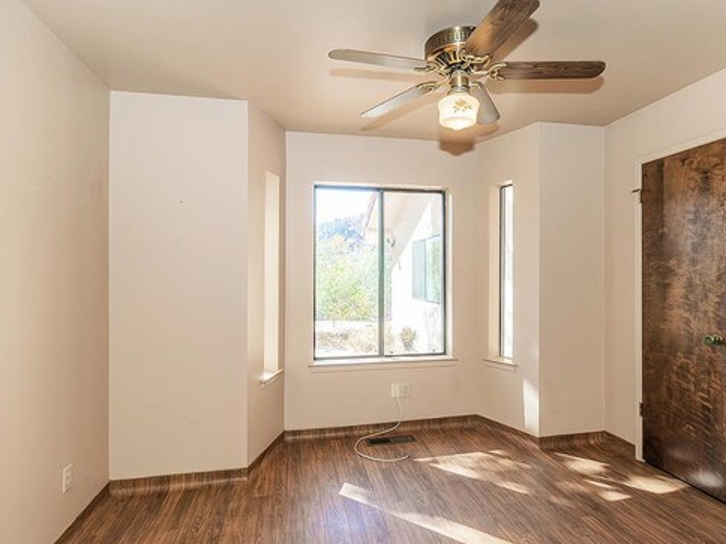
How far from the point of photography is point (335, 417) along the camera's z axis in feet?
12.4

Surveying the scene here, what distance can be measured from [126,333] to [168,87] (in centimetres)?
162

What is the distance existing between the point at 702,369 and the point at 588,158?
1852 mm

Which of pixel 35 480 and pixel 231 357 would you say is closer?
pixel 35 480

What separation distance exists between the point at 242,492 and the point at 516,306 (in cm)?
252

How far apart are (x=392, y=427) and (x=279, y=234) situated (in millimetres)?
1975

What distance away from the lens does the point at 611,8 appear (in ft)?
6.35

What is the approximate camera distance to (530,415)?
3.46 m

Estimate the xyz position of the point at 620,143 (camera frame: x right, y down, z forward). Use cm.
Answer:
(207, -104, 337)

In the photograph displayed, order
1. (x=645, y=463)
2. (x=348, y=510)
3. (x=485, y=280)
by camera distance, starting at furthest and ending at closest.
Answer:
(x=485, y=280) > (x=645, y=463) > (x=348, y=510)

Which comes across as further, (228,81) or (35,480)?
(228,81)

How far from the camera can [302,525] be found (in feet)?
8.03

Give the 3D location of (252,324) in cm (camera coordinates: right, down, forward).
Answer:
(-79, 38, 319)

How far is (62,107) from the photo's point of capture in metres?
2.40

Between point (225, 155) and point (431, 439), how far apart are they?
2.81 metres

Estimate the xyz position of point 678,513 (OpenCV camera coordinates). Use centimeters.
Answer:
(186, 142, 239)

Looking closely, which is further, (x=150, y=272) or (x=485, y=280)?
(x=485, y=280)

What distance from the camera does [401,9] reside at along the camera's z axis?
1999 millimetres

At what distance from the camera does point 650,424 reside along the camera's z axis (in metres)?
3.00

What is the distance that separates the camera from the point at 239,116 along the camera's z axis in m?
3.10

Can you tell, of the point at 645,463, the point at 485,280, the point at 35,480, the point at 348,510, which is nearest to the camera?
the point at 35,480

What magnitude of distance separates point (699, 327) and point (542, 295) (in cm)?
107

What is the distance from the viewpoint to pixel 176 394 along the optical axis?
298 cm
